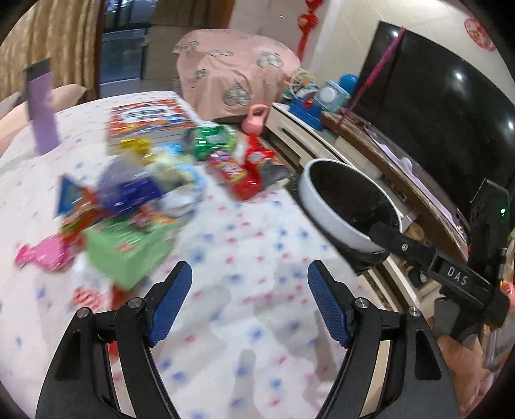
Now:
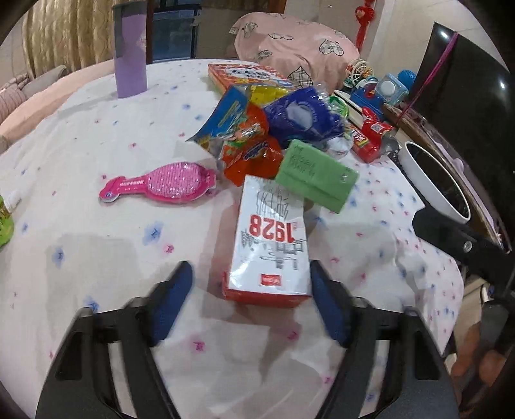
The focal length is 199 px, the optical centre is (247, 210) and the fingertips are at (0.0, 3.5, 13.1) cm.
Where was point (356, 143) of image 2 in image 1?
[228, 181]
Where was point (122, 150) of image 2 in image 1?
[29, 218]
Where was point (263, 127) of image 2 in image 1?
[93, 204]
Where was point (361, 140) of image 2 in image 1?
[235, 175]
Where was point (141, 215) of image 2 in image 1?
[30, 281]
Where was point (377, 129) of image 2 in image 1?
[255, 159]
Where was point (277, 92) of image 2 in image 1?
[142, 144]
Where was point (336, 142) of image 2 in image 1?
[169, 200]
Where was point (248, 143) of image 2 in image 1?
[84, 221]
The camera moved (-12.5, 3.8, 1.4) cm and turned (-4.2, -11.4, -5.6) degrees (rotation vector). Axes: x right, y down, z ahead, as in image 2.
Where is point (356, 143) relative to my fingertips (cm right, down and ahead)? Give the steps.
Same point in image 1: (228, 181)
Lens distortion: too large to triangulate
Estimated depth ≈ 24.5 cm
Right of the camera ≈ 15.8 cm
Down from the camera ≈ -9.7 cm
From the fingertips = (right, down, depth) - fingertips = (15.8, -9.7, 24.5) - (0.0, 3.5, 13.1) = (15.8, -13.2, 11.4) cm
Would closing now pinch that exact spot? no
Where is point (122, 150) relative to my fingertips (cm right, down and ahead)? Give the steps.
Same point in image 1: (29, 218)
Lens distortion: too large to triangulate
Estimated depth ≈ 18.1 cm
Right of the camera ≈ -13.8 cm
Down from the camera ≈ -6.6 cm
From the fingertips = (right, down, depth) - fingertips = (-13.8, -6.6, 18.1) - (0.0, 3.5, 13.1) = (-13.8, -10.1, 5.0) cm
Would closing now pinch that exact spot? no
